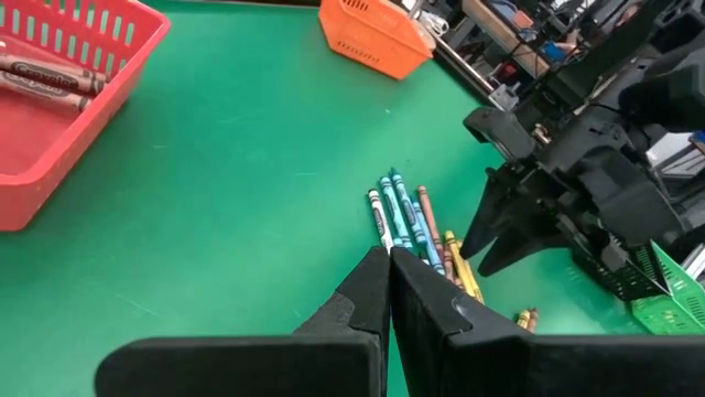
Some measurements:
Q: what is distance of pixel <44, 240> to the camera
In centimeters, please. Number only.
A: 16.6
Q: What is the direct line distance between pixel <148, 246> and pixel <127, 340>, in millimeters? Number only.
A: 51
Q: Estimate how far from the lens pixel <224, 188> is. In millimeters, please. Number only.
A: 245
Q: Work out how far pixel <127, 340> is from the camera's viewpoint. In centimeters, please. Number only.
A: 16.0
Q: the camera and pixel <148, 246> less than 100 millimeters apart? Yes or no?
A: no
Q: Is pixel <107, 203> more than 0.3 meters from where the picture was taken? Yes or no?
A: no
